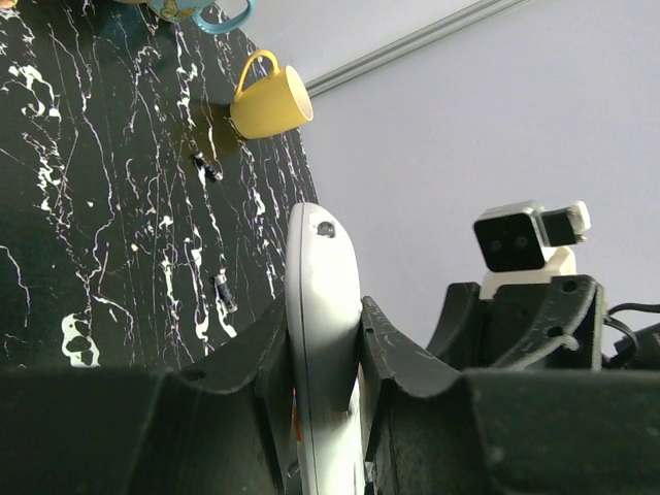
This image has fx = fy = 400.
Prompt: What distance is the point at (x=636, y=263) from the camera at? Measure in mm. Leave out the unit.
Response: 689

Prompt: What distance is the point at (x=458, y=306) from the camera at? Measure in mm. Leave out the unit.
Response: 257

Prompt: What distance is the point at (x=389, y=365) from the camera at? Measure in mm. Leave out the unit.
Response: 81

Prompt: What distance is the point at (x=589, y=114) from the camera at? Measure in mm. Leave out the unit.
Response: 736

